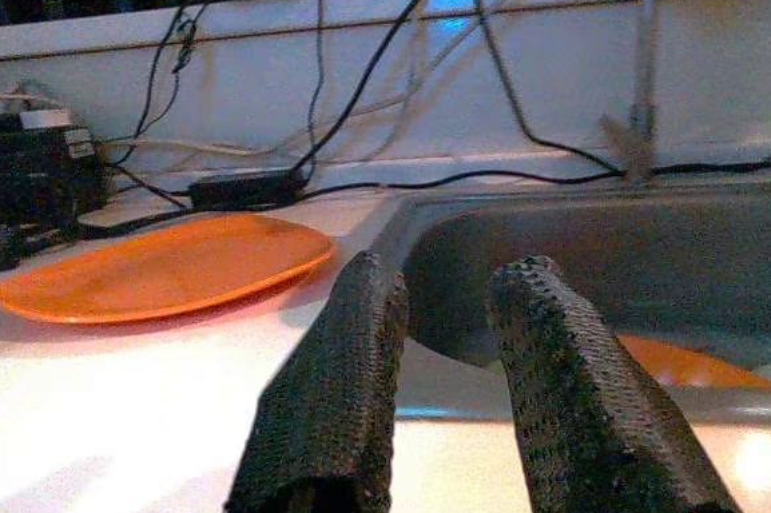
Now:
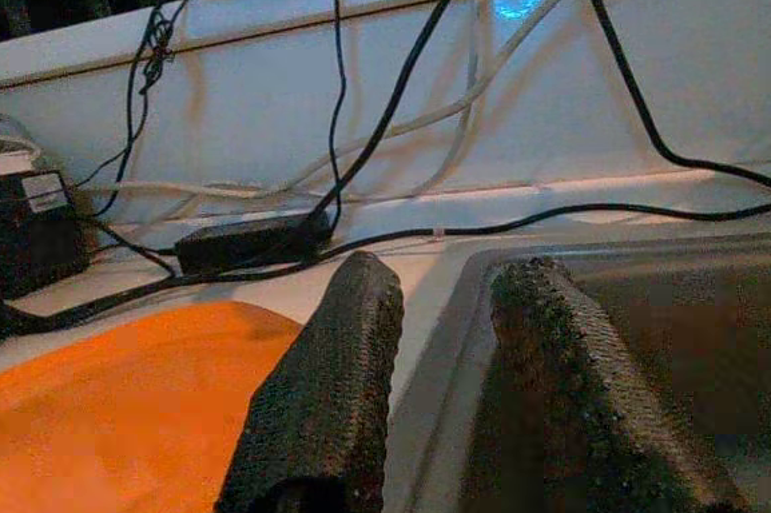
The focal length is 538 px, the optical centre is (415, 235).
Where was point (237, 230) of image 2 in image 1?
[235, 178]
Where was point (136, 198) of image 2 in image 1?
[147, 152]
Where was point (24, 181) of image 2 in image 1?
[65, 132]
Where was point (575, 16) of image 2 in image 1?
[480, 44]
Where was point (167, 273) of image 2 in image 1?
[181, 208]
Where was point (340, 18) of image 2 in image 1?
[320, 28]
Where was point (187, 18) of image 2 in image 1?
[206, 18]
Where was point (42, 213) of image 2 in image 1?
[77, 158]
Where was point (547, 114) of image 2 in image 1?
[461, 107]
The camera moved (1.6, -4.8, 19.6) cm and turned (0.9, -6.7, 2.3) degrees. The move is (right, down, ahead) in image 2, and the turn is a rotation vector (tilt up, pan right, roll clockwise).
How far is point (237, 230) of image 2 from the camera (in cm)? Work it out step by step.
In image 1: (235, 178)
Lens distortion: small
With the camera's turn undone = (235, 178) rotated by (-0.9, 6.7, -2.3) degrees = (301, 194)
Shift in x = 301 - 237 = 64 px
Pixels from centre = 301 - 415 = -114 px
Depth = (focal length * move right - pixels from centre * move ahead) / shift = (538 * 1.6 - (-114) * 19.6) / 64 = (860.8 - (-2234.4)) / 64 = 3095.2 / 64 = 48.4 cm
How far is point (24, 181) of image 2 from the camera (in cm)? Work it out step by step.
In image 1: (65, 132)
Lens distortion: small
With the camera's turn undone = (65, 132) rotated by (-0.9, 6.7, -2.3) degrees = (146, 159)
Shift in x = 146 - 24 = 122 px
Pixels from centre = 146 - 415 = -269 px
Depth = (focal length * move right - pixels from centre * move ahead) / shift = (538 * 1.6 - (-269) * 19.6) / 122 = (860.8 - (-5272.4)) / 122 = 6133.2 / 122 = 50.3 cm
